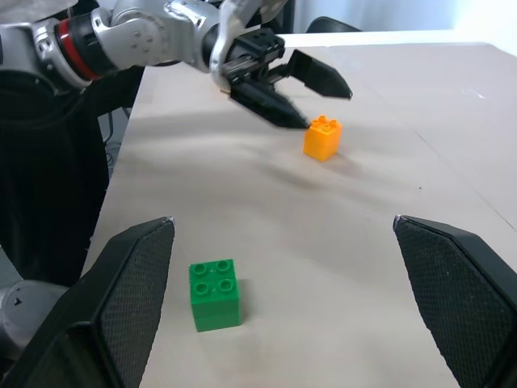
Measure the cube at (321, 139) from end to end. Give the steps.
Physical size ~ 4.8 cm
Opposite edges: (317, 160), (326, 117)
Apparent size = sqrt((326 - 317)**2 + (160 - 117)**2) = 44 px
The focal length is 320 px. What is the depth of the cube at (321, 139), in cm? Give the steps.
Distance from the camera = focal length * physical size / apparent size = 320 * 4.8 / 44 = 34.9 cm
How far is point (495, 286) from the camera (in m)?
0.06
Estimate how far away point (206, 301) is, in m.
0.19
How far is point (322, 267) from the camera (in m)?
0.25
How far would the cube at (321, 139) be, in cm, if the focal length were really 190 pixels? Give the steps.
Distance from the camera = focal length * physical size / apparent size = 190 * 4.8 / 44 = 20.7 cm
